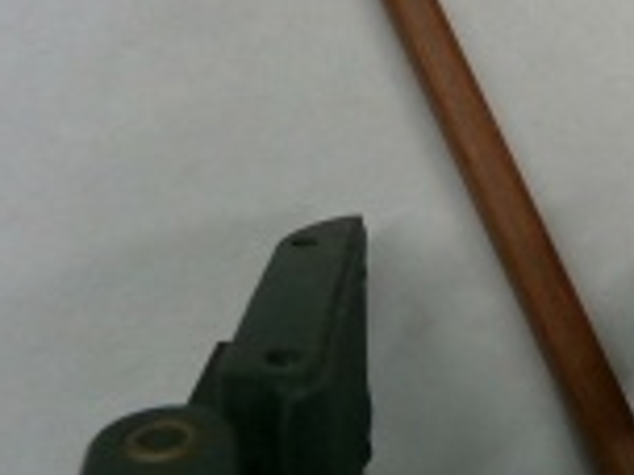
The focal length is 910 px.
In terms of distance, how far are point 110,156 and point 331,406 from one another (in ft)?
0.187

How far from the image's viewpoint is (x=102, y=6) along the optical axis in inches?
4.64

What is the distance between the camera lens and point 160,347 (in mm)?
114

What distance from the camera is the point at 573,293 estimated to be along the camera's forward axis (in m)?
0.111

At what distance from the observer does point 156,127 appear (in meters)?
0.116

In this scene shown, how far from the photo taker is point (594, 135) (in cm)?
11.3

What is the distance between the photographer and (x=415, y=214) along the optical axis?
113 mm

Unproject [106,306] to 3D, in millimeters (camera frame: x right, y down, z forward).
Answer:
(-25, 8, 115)

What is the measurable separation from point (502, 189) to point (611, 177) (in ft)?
0.048

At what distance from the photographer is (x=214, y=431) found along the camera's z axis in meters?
0.068

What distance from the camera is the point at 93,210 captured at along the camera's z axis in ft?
0.379

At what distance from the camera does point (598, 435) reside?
0.359 feet

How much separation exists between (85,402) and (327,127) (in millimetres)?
44

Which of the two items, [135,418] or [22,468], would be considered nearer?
[135,418]

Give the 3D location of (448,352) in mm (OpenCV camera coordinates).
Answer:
(17, 14, 112)

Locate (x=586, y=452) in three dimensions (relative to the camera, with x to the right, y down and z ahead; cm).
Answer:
(3.4, 2.7, 11.0)

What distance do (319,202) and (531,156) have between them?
0.091 feet

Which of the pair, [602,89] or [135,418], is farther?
[602,89]
